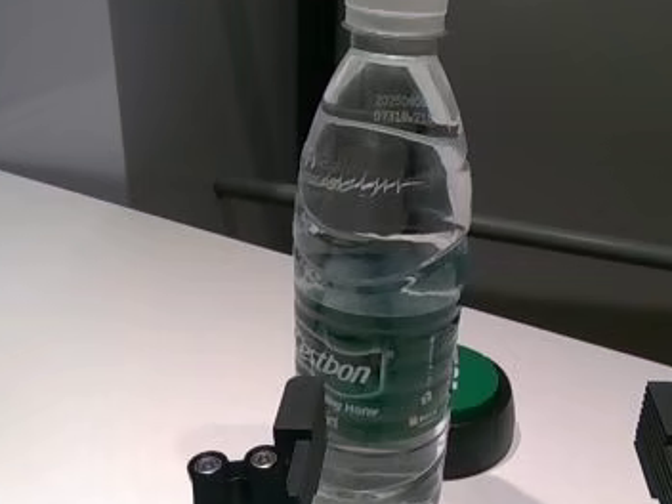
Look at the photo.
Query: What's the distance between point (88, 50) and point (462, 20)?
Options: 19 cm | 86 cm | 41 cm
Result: 41 cm
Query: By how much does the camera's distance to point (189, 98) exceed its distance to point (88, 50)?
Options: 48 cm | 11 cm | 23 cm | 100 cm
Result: 11 cm
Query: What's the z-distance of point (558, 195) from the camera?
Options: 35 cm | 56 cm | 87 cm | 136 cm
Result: 87 cm
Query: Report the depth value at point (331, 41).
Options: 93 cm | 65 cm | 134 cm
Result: 93 cm
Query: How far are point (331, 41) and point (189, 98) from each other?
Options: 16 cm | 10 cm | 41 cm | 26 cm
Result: 26 cm
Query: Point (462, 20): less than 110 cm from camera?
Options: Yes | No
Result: Yes
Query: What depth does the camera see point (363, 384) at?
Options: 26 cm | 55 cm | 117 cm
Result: 26 cm
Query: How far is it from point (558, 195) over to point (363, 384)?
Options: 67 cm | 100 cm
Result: 67 cm
